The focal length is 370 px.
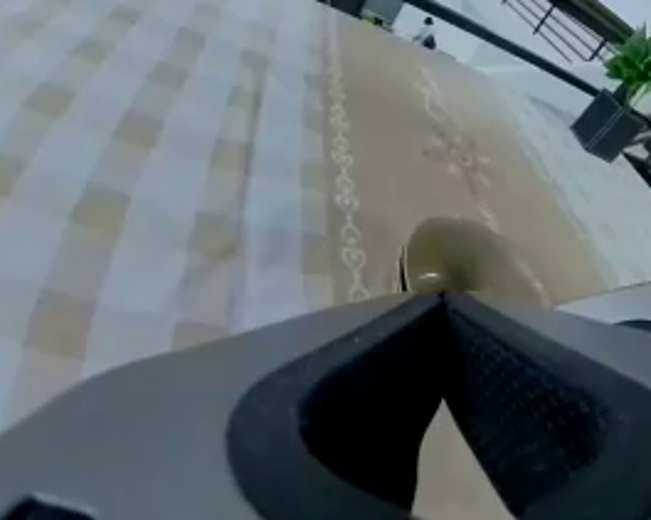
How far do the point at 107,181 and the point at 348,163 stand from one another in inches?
7.37

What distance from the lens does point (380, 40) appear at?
503 millimetres

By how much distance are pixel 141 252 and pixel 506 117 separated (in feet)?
1.810

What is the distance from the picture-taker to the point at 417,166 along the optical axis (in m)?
0.359

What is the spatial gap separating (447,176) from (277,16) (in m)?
0.306

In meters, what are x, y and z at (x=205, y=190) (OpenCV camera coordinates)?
(-0.081, -0.043, 0.258)

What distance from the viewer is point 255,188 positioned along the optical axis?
275mm

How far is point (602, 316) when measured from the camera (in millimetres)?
141

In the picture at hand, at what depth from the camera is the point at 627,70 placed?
423 millimetres

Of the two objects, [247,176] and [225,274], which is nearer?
[225,274]

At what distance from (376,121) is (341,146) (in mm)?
70

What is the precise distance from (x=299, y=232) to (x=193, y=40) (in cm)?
23.1

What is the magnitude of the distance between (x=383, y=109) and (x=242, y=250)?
24.6 cm

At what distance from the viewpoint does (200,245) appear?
0.782 feet

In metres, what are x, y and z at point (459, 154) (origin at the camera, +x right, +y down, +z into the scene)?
(0.154, -0.118, 0.403)

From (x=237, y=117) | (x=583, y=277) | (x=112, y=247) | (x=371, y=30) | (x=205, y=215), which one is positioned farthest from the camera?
(x=371, y=30)

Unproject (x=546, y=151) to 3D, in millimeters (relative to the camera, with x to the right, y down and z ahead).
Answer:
(351, -156, 512)

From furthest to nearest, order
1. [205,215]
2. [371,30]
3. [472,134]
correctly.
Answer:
1. [371,30]
2. [472,134]
3. [205,215]

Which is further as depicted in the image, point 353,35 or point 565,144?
point 565,144

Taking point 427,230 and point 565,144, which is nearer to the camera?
point 427,230

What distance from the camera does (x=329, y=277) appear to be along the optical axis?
0.851 feet

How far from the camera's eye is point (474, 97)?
519 mm

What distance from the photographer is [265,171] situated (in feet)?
0.938
